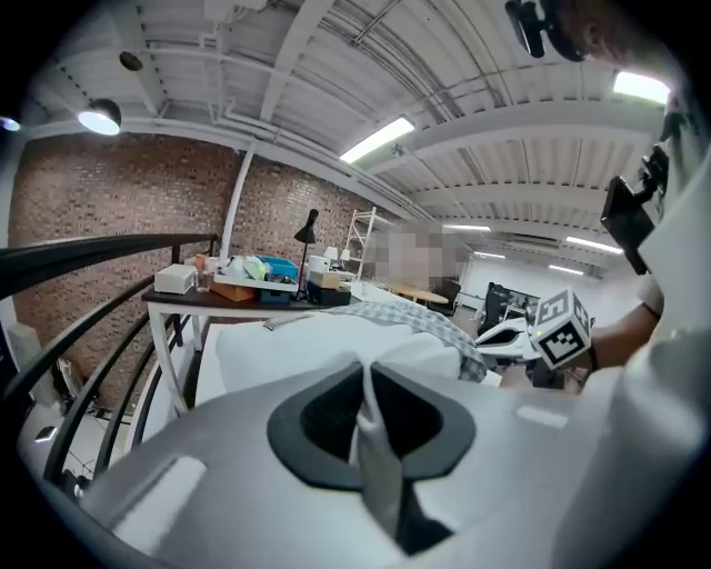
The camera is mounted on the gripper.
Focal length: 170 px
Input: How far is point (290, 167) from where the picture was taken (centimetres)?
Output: approximately 243 centimeters
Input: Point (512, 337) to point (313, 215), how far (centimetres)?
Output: approximately 87 centimeters
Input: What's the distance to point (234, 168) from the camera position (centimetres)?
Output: approximately 194 centimeters
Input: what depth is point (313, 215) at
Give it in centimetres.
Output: approximately 80 centimeters
